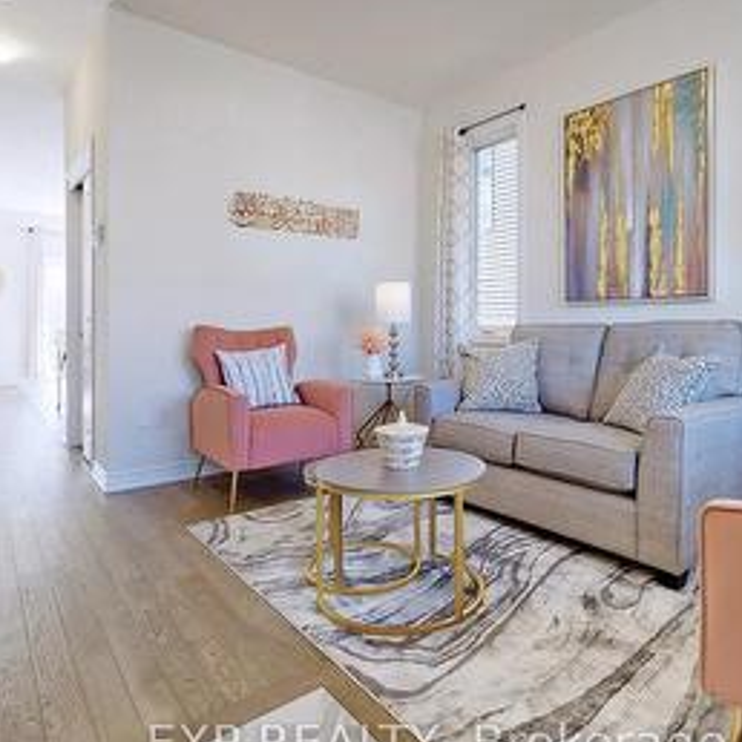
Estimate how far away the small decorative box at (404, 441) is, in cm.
201.6
